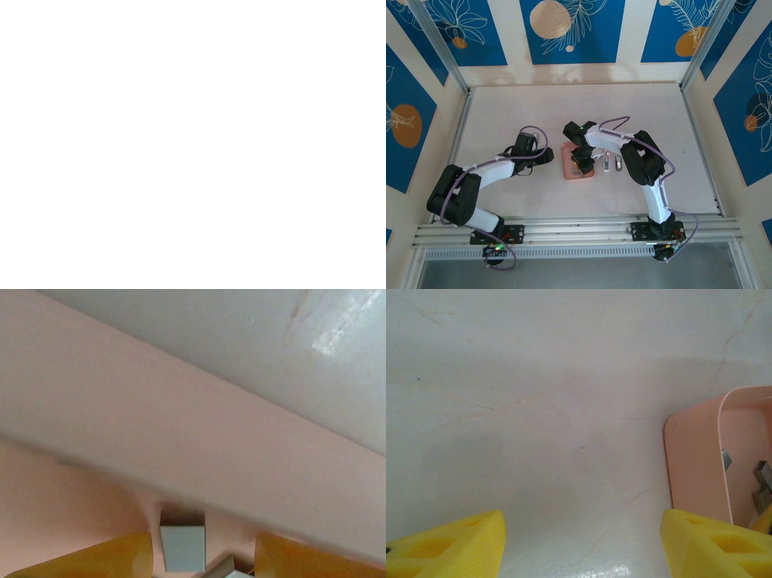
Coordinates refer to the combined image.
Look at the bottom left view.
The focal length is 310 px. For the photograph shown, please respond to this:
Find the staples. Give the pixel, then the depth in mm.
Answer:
(183, 547), 91 mm

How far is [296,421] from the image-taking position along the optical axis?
0.07 meters

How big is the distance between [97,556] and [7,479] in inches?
1.28

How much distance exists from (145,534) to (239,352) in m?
0.06

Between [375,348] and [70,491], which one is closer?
[375,348]

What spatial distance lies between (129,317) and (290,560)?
2.51 inches

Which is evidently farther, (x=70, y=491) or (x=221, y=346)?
(x=70, y=491)

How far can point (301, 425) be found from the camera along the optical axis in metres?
0.07

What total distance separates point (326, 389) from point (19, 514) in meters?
0.09

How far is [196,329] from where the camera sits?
0.201 ft

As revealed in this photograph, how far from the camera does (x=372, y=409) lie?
0.235 ft

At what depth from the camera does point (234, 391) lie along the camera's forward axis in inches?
2.58

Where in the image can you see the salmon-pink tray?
[186,437]

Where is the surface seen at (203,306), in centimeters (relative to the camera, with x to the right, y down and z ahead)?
(0.2, -2.4, 5.9)

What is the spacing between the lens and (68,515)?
0.299ft

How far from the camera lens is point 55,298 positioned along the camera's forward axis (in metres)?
0.06

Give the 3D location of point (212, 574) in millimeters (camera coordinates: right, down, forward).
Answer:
(7, 49, 107)

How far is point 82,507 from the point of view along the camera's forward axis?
89 mm
